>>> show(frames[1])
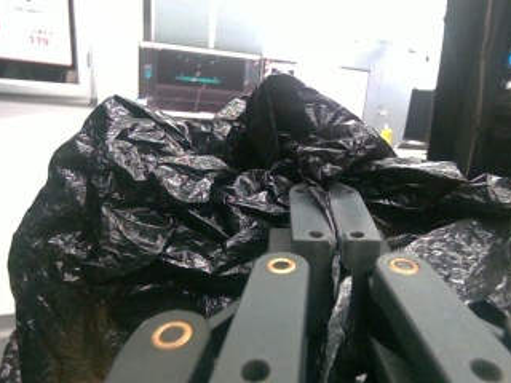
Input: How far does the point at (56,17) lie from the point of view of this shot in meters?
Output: 1.19
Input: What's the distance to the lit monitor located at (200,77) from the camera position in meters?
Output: 1.76
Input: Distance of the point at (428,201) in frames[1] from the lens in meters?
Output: 0.12
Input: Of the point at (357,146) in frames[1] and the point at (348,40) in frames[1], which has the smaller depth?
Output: point at (357,146) in frames[1]
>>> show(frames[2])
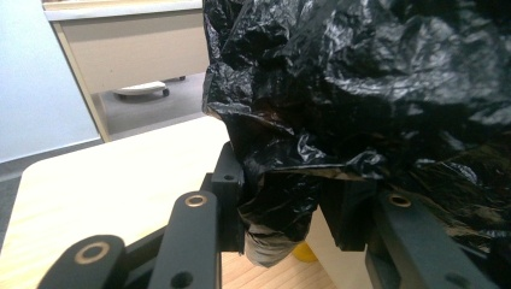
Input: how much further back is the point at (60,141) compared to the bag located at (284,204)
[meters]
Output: 1.27
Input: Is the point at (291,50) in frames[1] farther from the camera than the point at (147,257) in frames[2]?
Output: yes
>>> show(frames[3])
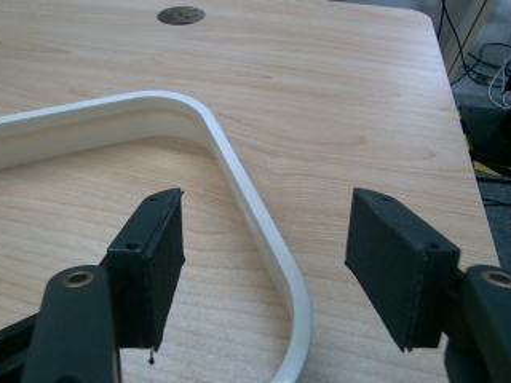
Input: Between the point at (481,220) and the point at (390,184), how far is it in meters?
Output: 0.05
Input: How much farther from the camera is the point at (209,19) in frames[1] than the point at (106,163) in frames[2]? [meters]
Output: 1.62
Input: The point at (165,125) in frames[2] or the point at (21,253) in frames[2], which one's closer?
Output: point at (21,253) in frames[2]
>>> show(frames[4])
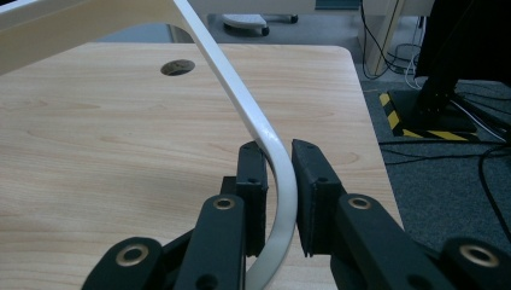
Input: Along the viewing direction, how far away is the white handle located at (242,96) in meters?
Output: 0.11
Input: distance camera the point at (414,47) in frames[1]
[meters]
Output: 2.15
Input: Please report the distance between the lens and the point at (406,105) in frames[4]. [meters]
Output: 1.22
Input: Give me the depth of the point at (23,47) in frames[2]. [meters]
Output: 1.10
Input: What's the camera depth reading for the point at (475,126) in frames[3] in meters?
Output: 1.19
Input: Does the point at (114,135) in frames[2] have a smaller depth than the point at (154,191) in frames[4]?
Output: no
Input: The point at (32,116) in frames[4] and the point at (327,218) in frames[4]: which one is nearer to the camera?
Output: point at (327,218) in frames[4]
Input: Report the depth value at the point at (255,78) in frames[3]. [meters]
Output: 0.27
